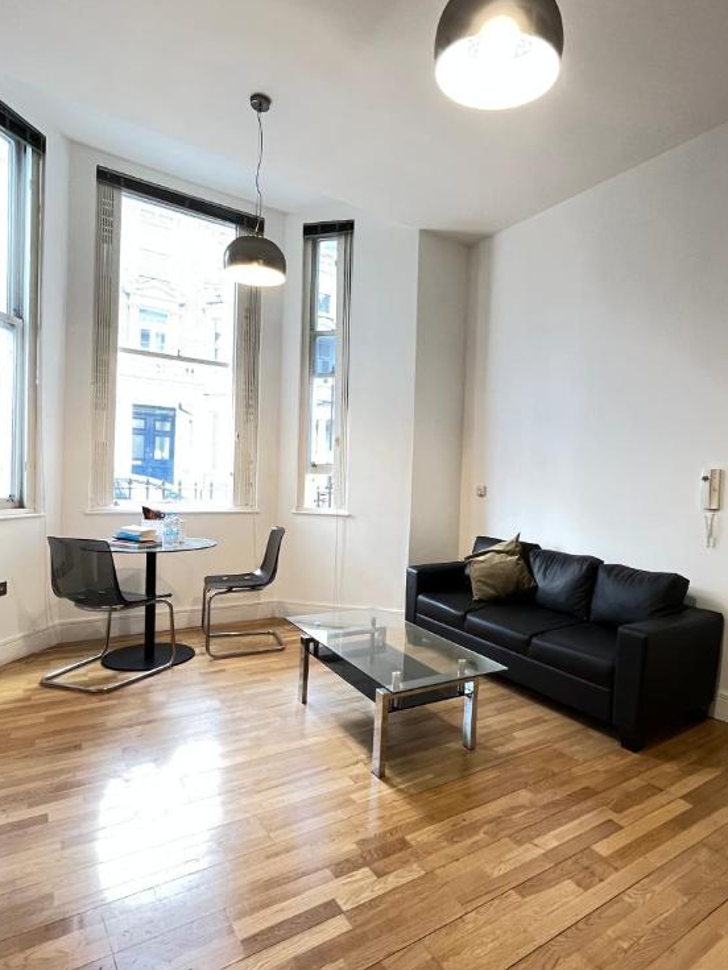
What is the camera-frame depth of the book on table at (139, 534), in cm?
371.1
